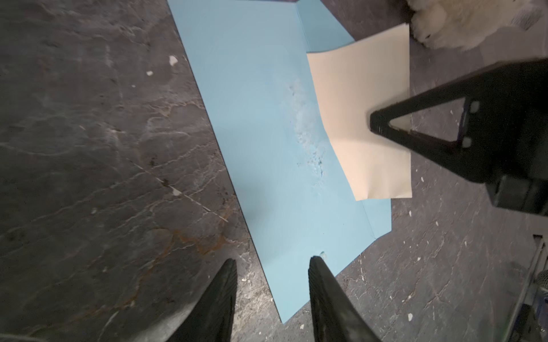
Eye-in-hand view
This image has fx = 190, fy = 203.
### Figure out the three-component gripper-frame offset to the cream plush toy located at 448,23.
a) 0.24 metres right; 0.13 metres down; 0.24 metres forward
b) 0.24 metres left; 0.13 metres up; 0.24 metres forward
c) 0.24 metres right; 0.13 metres up; 0.24 metres forward
d) 0.24 metres left; 0.13 metres down; 0.24 metres forward
c

### In tool terms, how much left/right and up/down until the tool tip points at the sheet located at 360,74?
a) 0.08 metres left; 0.08 metres up
b) 0.08 metres left; 0.08 metres down
c) 0.08 metres right; 0.08 metres up
d) 0.08 metres right; 0.08 metres down
c

### how far ahead along the gripper direction is the sheet located at 360,74
a) 0.06 metres
b) 0.11 metres
b

